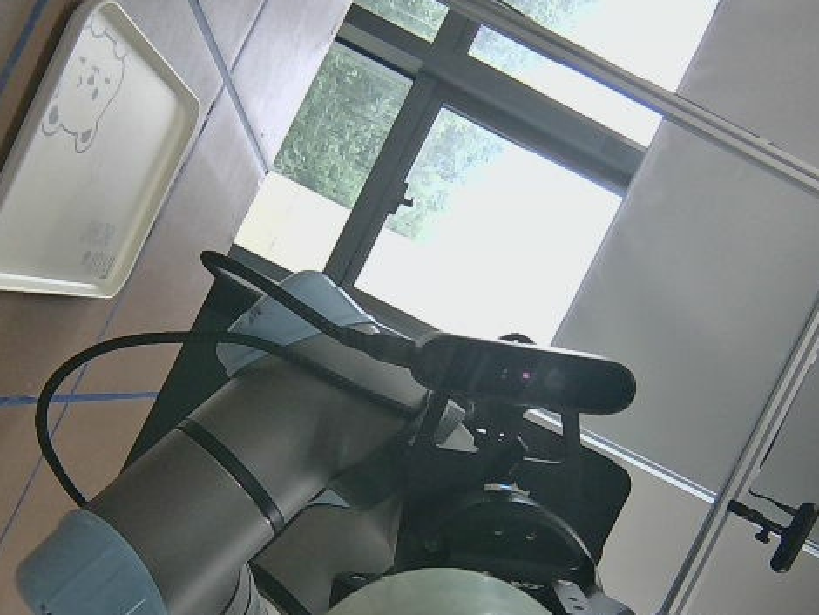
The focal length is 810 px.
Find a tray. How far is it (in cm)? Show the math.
Pixel: (110, 124)
Edges: (35, 292), (148, 42)
Size in the image = √((148 − 35)² + (292 − 42)²) = 274 px
Physical size ≈ 22.1 cm
Depth = focal length × physical size ÷ size in the image = 810 × 22.1 ÷ 274 = 65.3 cm
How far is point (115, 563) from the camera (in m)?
0.39
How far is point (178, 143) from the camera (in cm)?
82.9
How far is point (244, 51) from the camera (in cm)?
91.4
